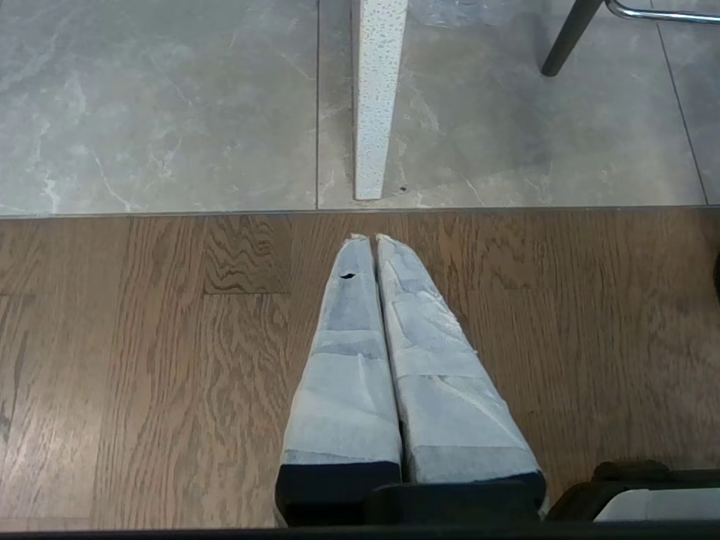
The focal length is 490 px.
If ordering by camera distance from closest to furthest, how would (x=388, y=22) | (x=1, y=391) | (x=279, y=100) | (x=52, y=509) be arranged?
(x=388, y=22) < (x=52, y=509) < (x=1, y=391) < (x=279, y=100)

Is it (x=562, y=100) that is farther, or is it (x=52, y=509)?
(x=562, y=100)

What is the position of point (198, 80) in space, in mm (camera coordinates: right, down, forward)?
(-291, -339, 860)

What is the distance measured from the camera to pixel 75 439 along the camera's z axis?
647mm

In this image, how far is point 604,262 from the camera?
0.76 metres

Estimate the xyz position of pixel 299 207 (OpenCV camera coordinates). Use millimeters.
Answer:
(-98, -99, 779)

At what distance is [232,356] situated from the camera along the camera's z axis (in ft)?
2.27

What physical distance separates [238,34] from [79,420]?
28.19 inches

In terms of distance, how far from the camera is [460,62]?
88.4cm

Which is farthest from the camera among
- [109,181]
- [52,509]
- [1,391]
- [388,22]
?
[109,181]

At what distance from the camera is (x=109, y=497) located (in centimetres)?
62.4

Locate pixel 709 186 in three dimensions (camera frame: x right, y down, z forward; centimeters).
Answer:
(55.5, -13.3, 80.8)

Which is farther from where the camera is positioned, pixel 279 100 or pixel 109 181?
pixel 279 100

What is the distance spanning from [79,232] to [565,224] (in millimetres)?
767

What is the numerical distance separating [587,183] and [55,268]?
0.85 meters

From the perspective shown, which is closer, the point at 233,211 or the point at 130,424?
the point at 130,424

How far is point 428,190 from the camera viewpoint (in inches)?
31.31

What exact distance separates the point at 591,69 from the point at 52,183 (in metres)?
0.95

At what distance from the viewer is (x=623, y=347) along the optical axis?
2.359 ft

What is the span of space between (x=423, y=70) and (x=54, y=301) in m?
0.72

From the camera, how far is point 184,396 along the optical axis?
2.202 ft

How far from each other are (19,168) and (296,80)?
495 millimetres

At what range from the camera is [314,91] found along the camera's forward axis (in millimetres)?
859
